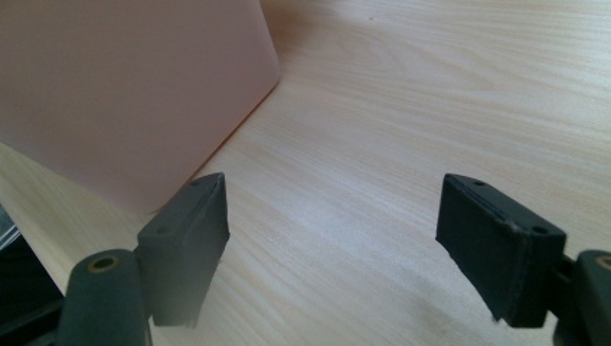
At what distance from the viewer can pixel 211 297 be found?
0.519 ft

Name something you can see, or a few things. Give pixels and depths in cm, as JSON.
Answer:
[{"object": "box wall", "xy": [123, 92], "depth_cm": 14.2}]

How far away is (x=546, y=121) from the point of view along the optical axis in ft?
0.53

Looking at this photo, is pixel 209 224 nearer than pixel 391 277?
Yes

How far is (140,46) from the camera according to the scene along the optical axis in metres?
0.14

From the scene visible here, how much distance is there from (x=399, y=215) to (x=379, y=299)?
0.04m

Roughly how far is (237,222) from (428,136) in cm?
11.9

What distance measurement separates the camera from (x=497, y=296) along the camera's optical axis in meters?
0.07

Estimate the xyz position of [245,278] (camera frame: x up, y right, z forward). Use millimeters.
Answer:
(-54, -30, 159)

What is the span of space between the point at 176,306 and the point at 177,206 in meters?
0.02

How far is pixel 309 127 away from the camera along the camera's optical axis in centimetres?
20.0

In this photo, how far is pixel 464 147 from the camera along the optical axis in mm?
166

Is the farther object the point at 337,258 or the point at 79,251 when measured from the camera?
the point at 79,251

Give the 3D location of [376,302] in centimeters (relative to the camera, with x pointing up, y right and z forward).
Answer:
(-5.7, 3.2, 13.9)

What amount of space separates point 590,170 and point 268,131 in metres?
0.17

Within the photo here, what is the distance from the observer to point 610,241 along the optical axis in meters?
0.13

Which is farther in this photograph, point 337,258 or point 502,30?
point 502,30

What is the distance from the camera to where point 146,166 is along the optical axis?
0.17 meters
